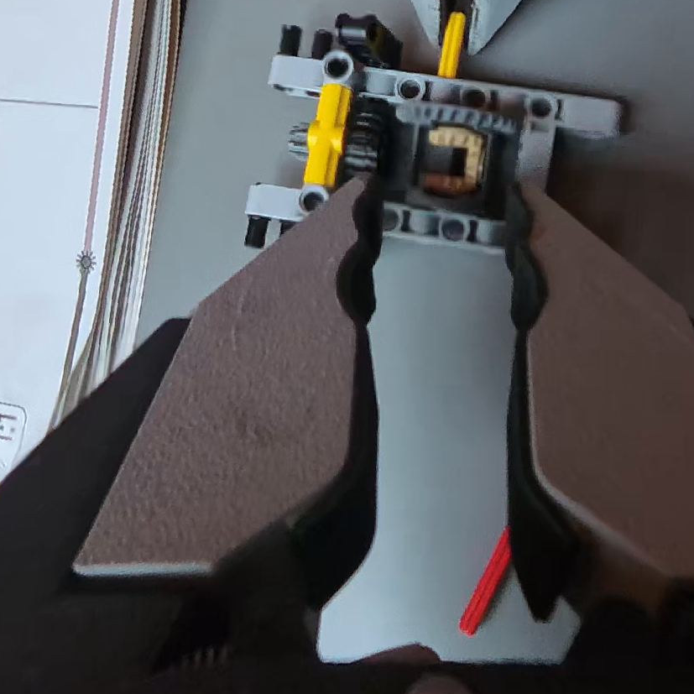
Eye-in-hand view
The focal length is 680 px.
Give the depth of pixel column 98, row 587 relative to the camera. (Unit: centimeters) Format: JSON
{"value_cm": 7.1}
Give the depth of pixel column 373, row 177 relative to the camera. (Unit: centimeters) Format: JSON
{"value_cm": 12.8}
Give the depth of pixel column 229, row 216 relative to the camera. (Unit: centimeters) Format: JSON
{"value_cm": 18.5}
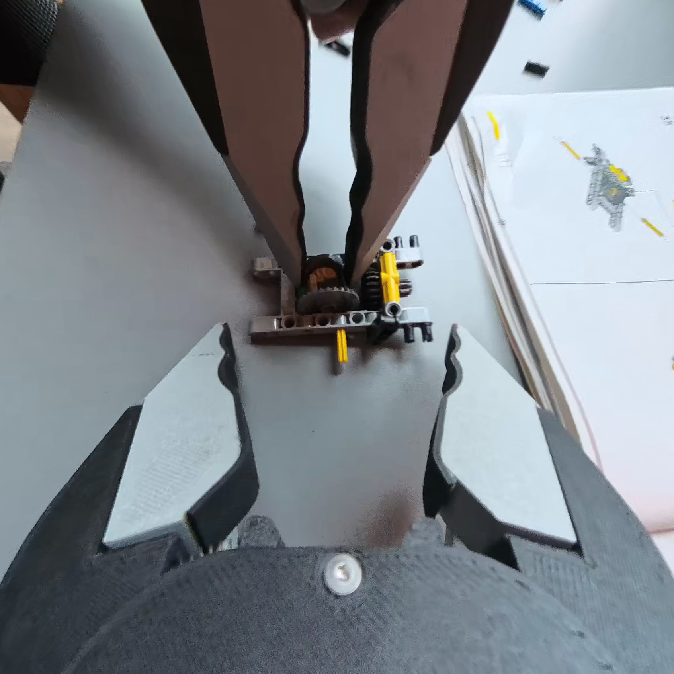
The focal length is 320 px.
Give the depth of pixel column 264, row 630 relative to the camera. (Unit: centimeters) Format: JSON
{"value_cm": 4.2}
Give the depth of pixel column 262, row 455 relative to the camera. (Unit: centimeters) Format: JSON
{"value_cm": 14.0}
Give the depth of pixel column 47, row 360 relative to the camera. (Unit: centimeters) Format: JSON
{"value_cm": 14.7}
